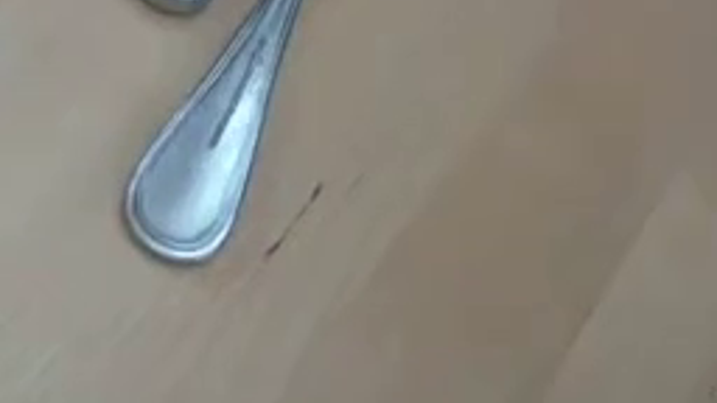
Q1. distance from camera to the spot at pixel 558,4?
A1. About 25 cm from the camera.

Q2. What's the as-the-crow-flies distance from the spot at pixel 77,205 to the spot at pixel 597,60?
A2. I'd say 14 cm.

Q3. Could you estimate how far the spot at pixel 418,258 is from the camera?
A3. Around 20 cm.

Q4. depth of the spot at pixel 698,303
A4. About 24 cm.

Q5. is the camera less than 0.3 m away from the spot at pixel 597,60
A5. yes

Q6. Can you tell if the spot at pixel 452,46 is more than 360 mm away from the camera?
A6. no

